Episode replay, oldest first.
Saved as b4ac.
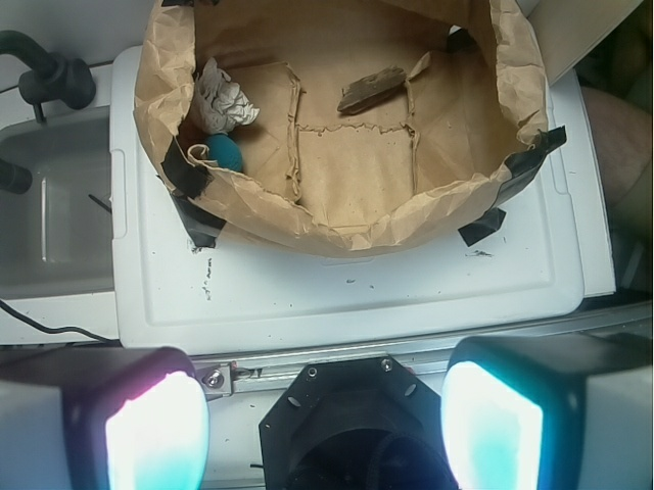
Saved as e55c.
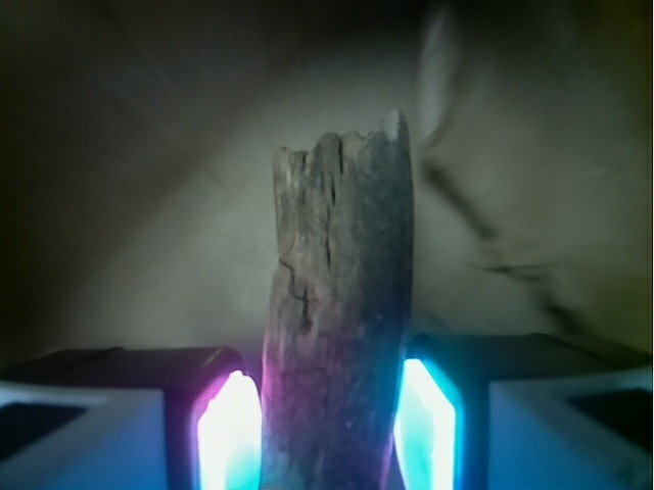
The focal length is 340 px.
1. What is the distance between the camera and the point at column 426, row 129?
3.9 inches
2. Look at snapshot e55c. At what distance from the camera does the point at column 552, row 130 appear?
3.8 inches
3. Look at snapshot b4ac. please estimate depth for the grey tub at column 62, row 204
12.4 inches
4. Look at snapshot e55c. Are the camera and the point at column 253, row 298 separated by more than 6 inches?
No
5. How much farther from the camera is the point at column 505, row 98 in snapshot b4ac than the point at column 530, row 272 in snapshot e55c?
4.0 inches
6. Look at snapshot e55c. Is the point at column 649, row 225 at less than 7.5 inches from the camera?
Yes
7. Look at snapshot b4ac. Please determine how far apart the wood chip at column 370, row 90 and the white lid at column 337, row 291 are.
7.0 inches
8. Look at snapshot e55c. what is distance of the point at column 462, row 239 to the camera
3.9 inches
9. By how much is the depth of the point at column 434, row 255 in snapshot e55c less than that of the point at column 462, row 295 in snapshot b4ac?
7.4 inches
